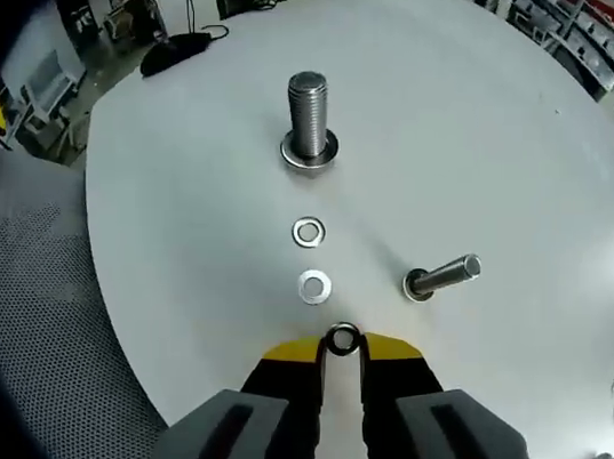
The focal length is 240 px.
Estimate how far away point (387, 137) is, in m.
0.168
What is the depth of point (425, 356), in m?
0.117
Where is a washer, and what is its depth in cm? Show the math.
Location: (305, 222)
Edges: (292, 232), (325, 232)
Apparent size = 325 - 292 = 33 px
Actual size ≈ 1.9 cm
Depth = focal length × actual size / apparent size = 240 × 1.9 / 33 = 13.8 cm
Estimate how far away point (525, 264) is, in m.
0.137
